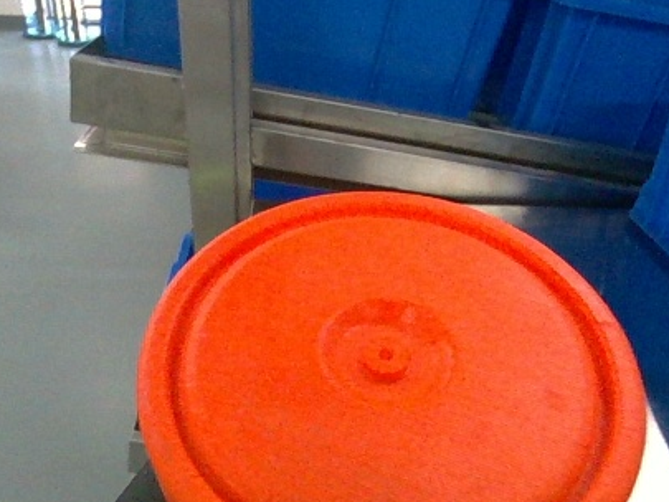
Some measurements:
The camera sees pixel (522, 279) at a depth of 7.1 centimetres.
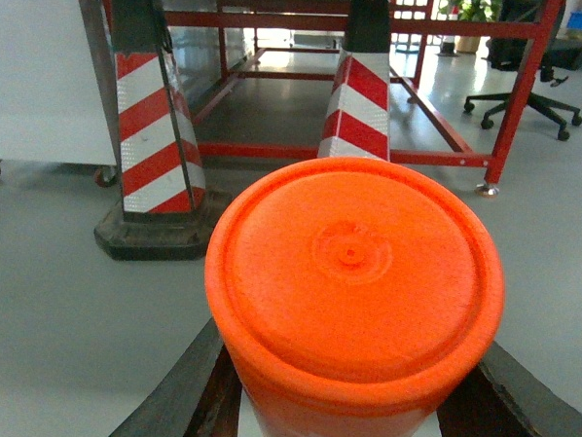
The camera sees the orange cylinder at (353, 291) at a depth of 6.2 centimetres.
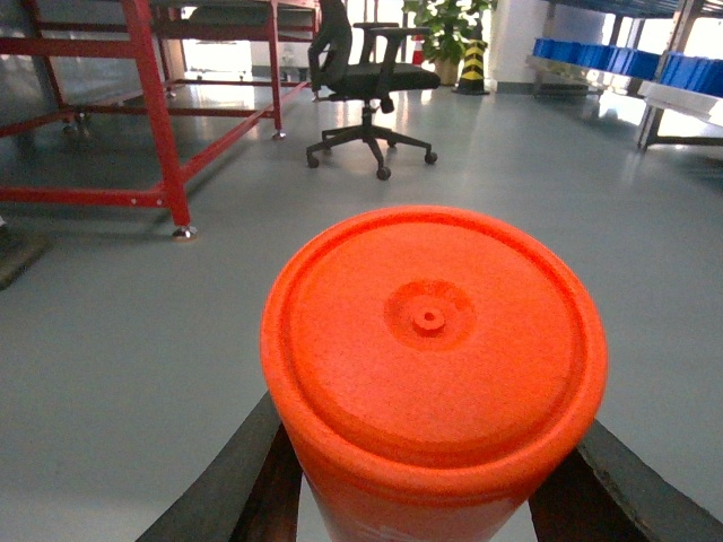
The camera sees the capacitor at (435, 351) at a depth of 6.4 centimetres.
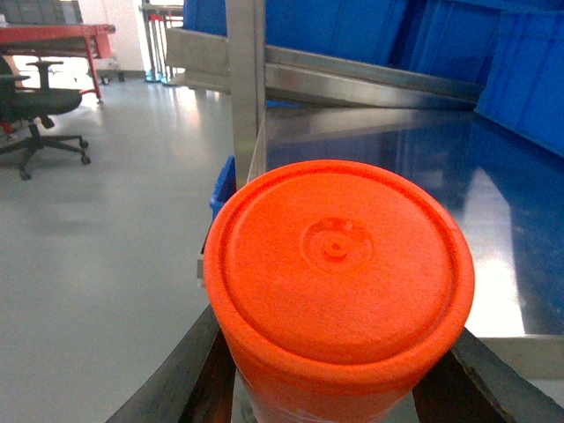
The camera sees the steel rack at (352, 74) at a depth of 69.0 centimetres.
